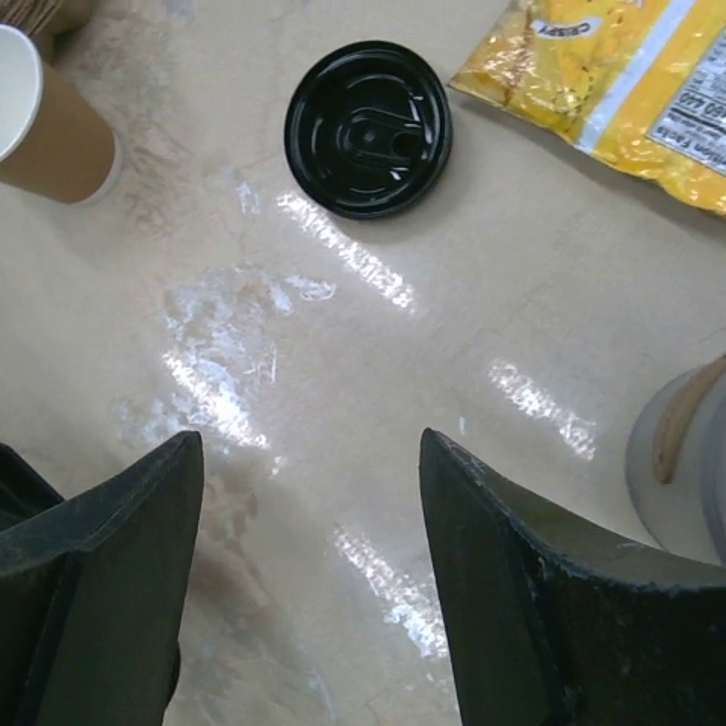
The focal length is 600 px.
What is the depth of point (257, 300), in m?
0.36
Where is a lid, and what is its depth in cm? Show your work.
Location: (368, 121)
Edge pixels: (350, 46), (384, 215)
Apparent span = sqrt((384 - 350)**2 + (215 - 46)**2) = 172 px
Actual span ~ 8.9 cm
Depth = focal length * actual span / apparent span = 600 * 8.9 / 172 = 31.0 cm
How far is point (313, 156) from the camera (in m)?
0.33
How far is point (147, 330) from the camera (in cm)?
39.0
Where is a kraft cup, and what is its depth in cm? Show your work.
Location: (5, 120)
Edge pixels: (8, 183), (43, 63)
Apparent span = sqrt((43 - 8)**2 + (183 - 63)**2) = 125 px
Actual span ~ 7.1 cm
Depth = focal length * actual span / apparent span = 600 * 7.1 / 125 = 34.1 cm
